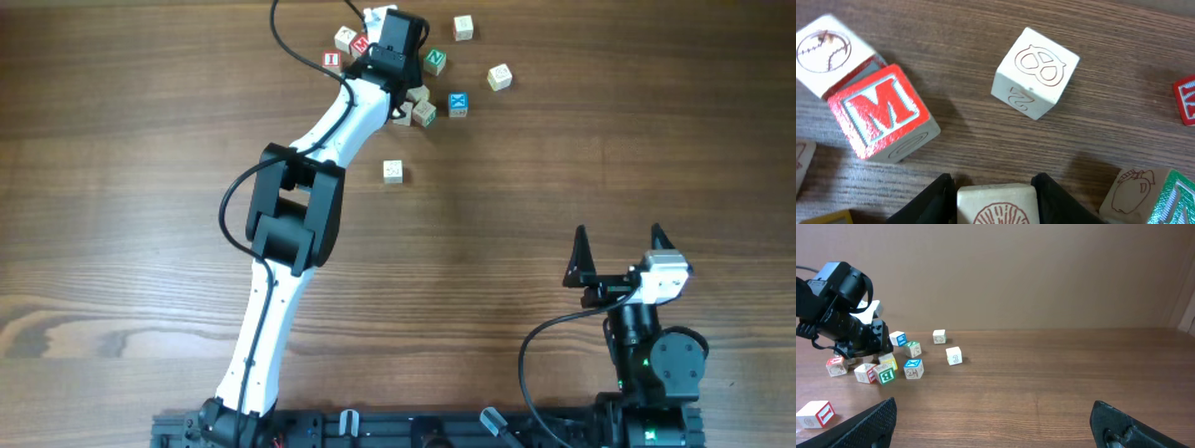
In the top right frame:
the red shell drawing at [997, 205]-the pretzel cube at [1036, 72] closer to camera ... the red shell drawing
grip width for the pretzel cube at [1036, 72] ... 3.1 centimetres
